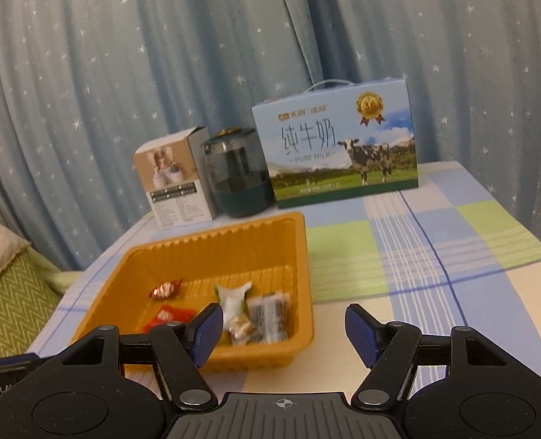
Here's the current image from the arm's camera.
[request] Say which is more distant from the camera: the snacks at [260, 313] or the point at [70, 329].
[reply] The point at [70, 329].
[request] Measure the point at [464, 61] to the snacks at [260, 313], straight line. Roughly is fine.
[reply] 0.73 metres.
[request] Where along the depth axis is the point at [464, 61], counting from the camera? Roughly is fine.
[reply] 0.55 metres.
[request] The point at [89, 424] is how far from the camera? Roughly is fine.
[reply] 0.04 metres.
[request] the camera and the point at [423, 188] more than 1 metre apart?
[reply] Nope.
[request] Depth reading at the point at [454, 128]? Roughly is fine.
[reply] 0.62 metres.
[request] Give the 3D distance separating the point at [70, 329] and the point at [423, 188]. Roughly is fine.
[reply] 0.68 metres.
